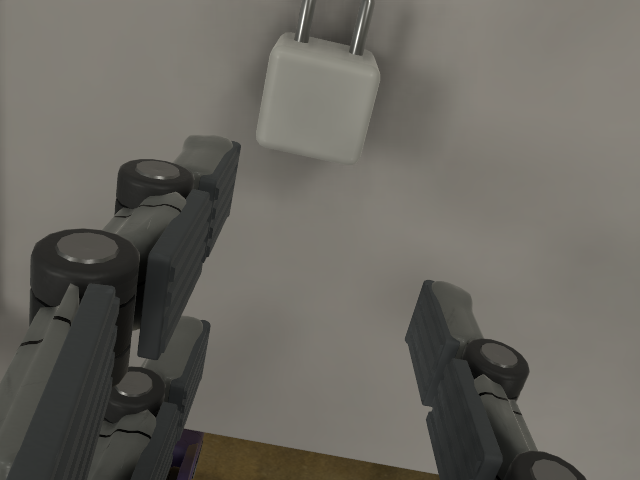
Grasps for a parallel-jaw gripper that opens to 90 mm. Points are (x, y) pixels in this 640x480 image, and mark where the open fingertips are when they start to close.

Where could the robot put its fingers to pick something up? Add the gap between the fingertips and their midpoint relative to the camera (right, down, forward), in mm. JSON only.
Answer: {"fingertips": [[239, 72], [397, 105]], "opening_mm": 59, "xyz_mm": [0, -55, 223]}

